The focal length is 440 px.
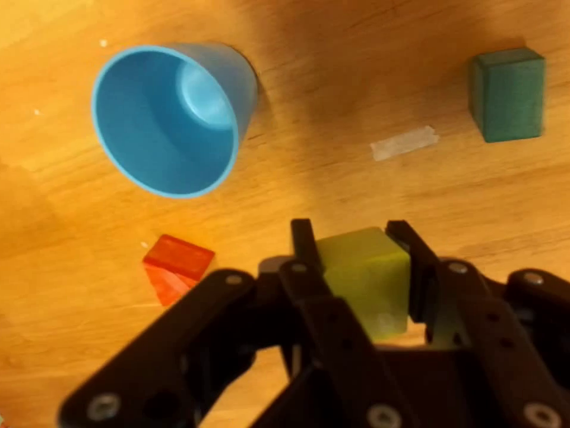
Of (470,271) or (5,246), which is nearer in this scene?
(470,271)

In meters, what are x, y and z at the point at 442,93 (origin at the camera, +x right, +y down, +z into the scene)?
(0.103, -0.079, 0.288)

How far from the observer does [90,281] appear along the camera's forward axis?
1.433 feet

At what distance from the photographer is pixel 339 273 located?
0.455ft

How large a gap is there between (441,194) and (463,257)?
0.058 metres

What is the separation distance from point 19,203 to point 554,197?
1.466 ft

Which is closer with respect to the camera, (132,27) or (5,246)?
(132,27)

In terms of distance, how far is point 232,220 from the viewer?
14.48 inches

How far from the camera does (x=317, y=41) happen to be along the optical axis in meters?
0.288

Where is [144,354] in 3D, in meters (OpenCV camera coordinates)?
(-0.029, 0.029, 0.090)

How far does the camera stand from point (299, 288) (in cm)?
11.6

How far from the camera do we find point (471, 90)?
0.277 meters

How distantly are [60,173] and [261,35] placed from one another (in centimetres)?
21.8

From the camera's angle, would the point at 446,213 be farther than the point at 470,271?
Yes

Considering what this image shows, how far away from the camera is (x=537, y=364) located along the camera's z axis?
8.4 centimetres

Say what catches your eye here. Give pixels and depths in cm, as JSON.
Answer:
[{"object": "dark green block", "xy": [513, 98], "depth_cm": 24.9}, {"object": "cup", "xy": [234, 74], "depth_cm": 26.7}, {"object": "red triangular block", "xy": [179, 261], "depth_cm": 37.5}, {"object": "yellow block", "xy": [371, 285], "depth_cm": 14.2}]

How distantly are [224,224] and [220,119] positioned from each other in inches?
3.70

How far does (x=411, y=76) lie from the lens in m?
0.287
